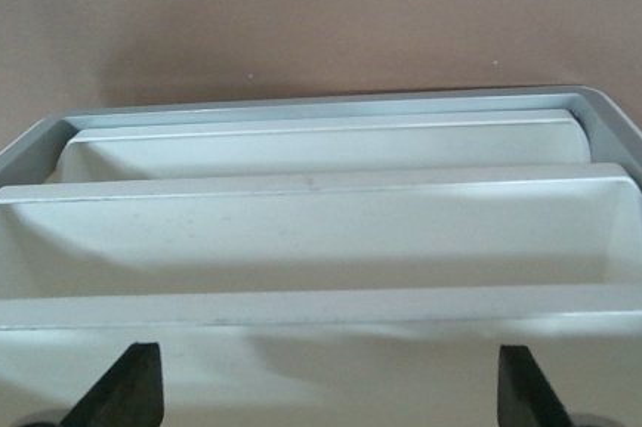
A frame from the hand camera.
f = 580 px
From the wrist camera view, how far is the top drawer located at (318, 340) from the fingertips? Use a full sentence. The straight-line distance between the gripper tips and the top drawer located at (318, 340) is 0.013 metres.
